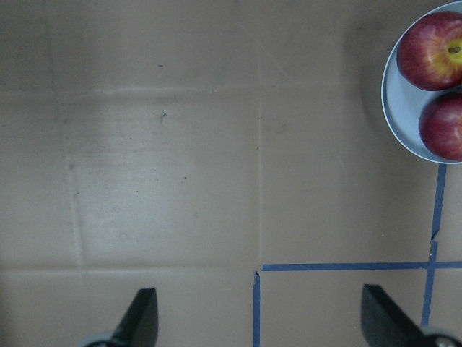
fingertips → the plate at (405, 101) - 340 millimetres.
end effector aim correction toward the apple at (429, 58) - Right: 182 millimetres and up: 155 millimetres.
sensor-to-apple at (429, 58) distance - 332 millimetres.
